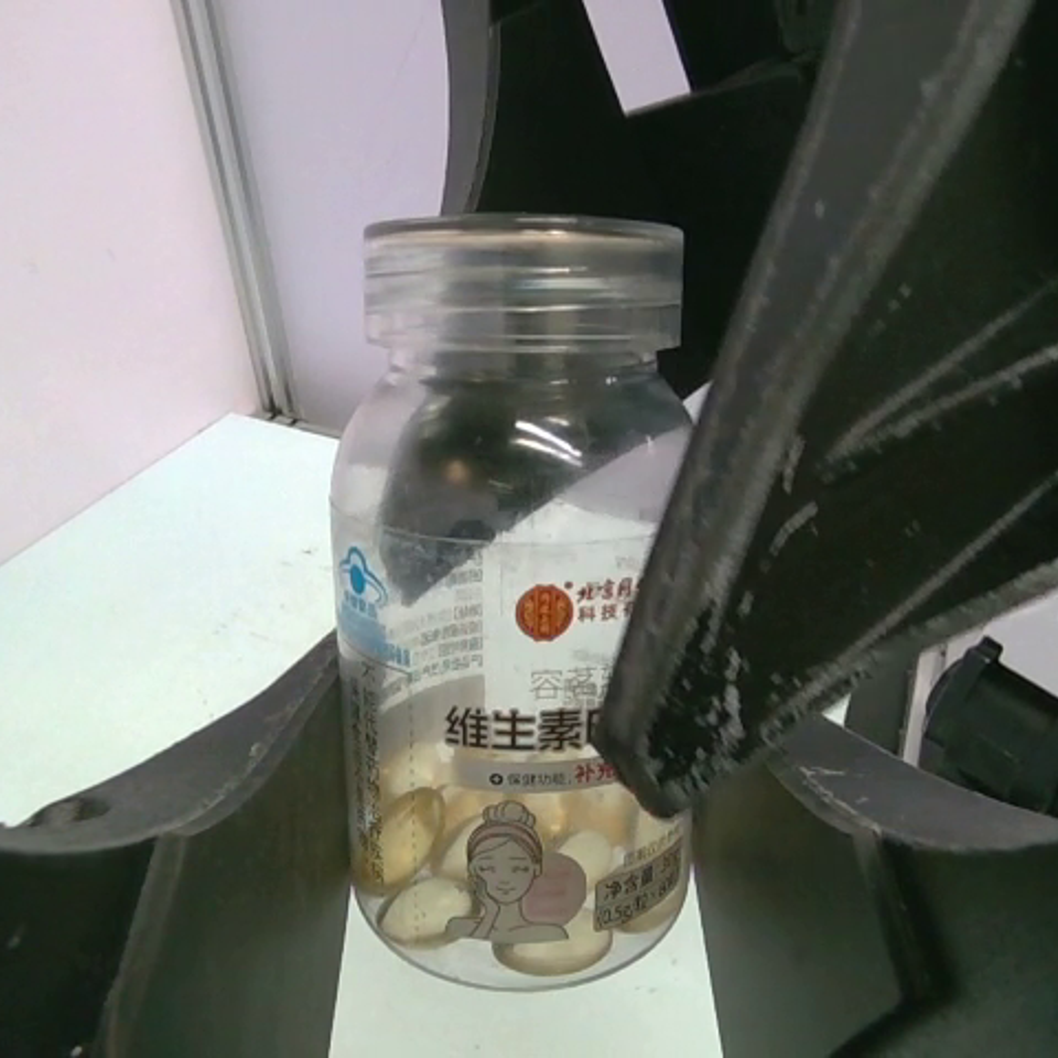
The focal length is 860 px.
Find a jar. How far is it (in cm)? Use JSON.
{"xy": [512, 452], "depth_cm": 10.4}
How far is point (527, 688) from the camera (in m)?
0.108
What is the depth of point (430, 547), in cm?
10.5
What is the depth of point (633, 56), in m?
0.655
